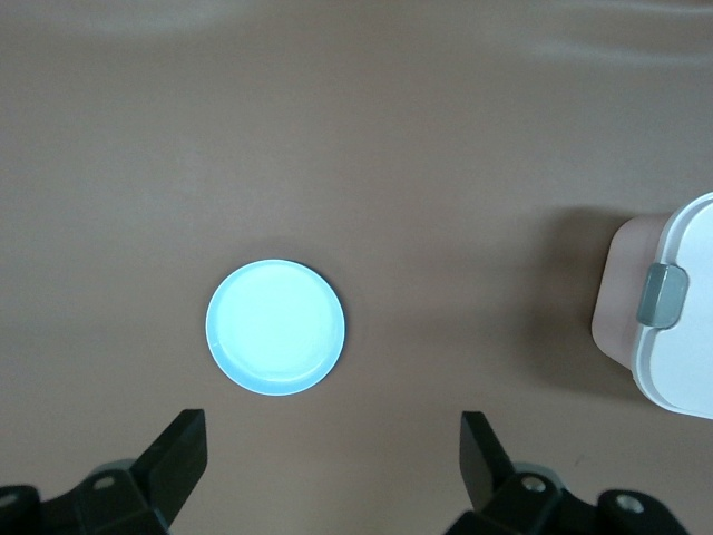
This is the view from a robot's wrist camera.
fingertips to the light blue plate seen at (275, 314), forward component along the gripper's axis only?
42.6 centimeters
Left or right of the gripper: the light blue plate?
Left
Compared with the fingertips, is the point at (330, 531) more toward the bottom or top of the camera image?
Bottom
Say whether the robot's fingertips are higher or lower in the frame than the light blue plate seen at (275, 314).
Lower
